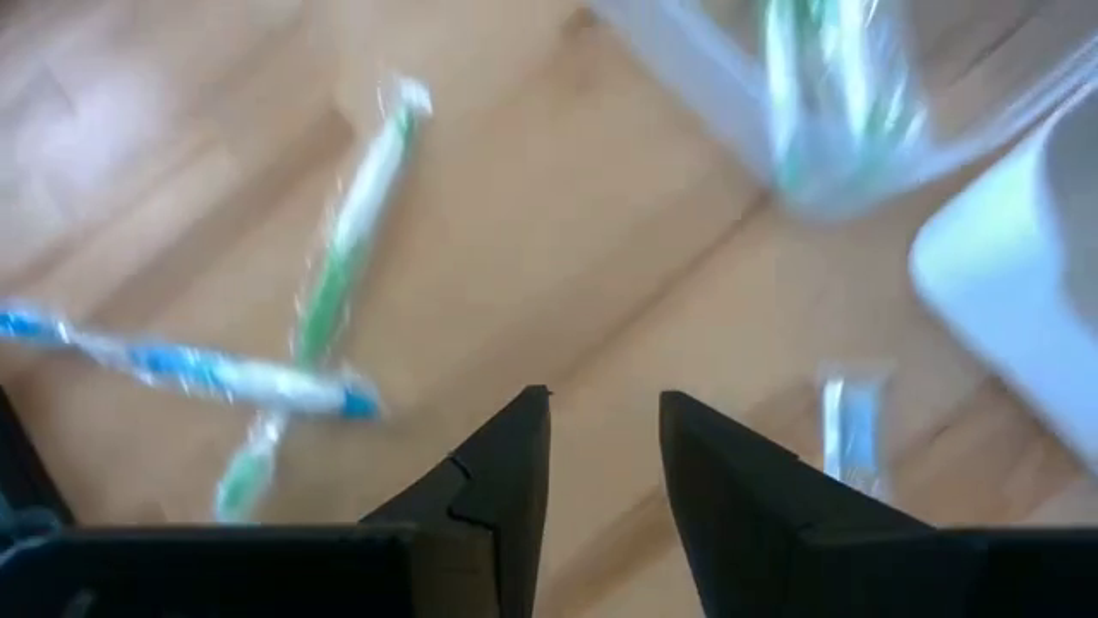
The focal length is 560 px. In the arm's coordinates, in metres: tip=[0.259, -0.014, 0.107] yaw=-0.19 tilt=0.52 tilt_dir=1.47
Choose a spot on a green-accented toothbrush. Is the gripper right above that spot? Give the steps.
Green-accented toothbrush: at (337, 249)
Going straight down, the gripper lands at: (596, 410)
Error right in the image ~ -0.109 m
Error up in the image ~ 0.068 m
Image right, in the arm's axes = (cos(yaw), sin(yaw)) = (cos(-0.19), sin(-0.19)) = (0.982, -0.189)
Image up, in the arm's axes = (-sin(yaw), cos(yaw)) = (0.189, 0.982)
Move = error right * image right + error up * image up = -0.109 * (0.982, -0.189) + 0.068 * (0.189, 0.982) = (-0.094, 0.087) m
New position = tip + move = (0.259, -0.014) + (-0.094, 0.087) = (0.165, 0.073) m
Length of the move = sqrt((-0.094)**2 + 0.087**2) = 0.128 m
Lined up (within 0.02 m)? 0.128 >= 0.02, so no
